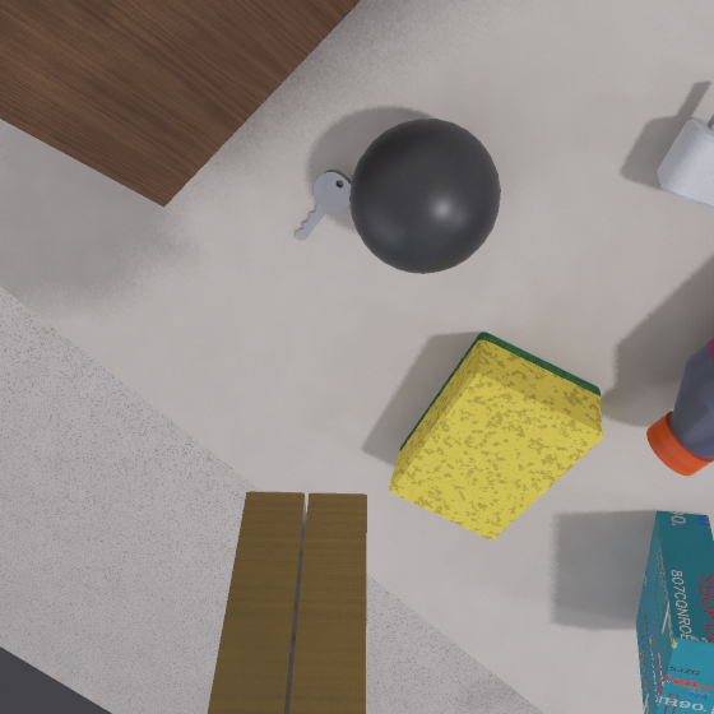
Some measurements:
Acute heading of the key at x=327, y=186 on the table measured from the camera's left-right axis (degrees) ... 54°
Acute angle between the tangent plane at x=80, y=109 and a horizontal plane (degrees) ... 28°
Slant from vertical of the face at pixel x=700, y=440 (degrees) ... 51°
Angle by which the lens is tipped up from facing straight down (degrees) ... 41°
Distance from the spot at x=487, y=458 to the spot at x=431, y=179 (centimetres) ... 16.8 cm
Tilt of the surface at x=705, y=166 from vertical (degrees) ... 89°
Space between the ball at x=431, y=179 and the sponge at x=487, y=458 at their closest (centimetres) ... 6.0 cm
